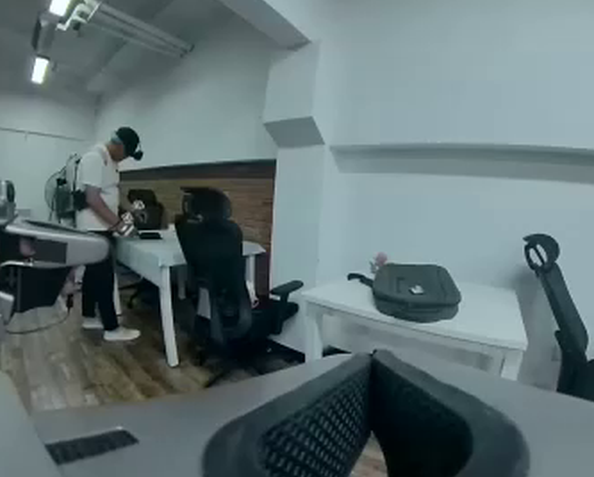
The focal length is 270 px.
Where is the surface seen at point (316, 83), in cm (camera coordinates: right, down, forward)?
(7.6, -90.4, 145.0)

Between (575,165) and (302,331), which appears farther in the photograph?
(302,331)

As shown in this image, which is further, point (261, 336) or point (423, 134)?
point (261, 336)

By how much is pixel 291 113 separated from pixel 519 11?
4.813ft

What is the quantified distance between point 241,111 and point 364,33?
44.93 inches

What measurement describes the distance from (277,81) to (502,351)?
1.851m

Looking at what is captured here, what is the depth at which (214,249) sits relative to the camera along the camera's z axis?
1.329m

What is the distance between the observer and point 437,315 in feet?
2.486

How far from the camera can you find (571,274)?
3.016 ft

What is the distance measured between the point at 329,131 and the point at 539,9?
1.447 m

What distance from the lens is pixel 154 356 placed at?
1.810 meters

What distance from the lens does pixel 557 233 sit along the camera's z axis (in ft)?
3.149

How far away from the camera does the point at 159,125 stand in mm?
3037

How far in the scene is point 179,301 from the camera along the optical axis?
9.142ft

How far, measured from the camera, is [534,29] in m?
0.803

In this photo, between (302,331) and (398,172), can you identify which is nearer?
(398,172)

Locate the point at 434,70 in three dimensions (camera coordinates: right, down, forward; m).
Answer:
(0.702, -0.930, 1.177)

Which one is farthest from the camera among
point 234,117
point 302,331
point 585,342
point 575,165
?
point 234,117

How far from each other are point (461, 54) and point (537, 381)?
1.936m

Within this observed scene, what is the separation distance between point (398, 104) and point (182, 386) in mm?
2042

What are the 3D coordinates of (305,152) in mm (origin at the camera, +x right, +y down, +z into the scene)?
(43, -543, 1690)

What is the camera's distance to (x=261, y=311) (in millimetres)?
1535

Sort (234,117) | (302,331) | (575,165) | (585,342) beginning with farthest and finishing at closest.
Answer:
(234,117) → (302,331) → (575,165) → (585,342)
